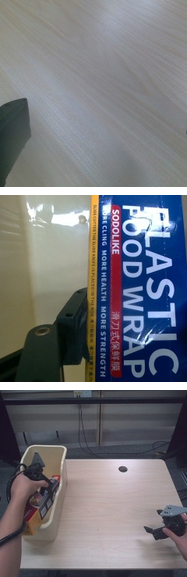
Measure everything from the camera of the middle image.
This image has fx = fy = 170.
direct distance the box at <145, 292>–pixel <130, 266>	15 mm.
the box at <145, 292> range from camera	82 mm.
pixel <102, 248> → pixel <120, 232> length	13 mm.
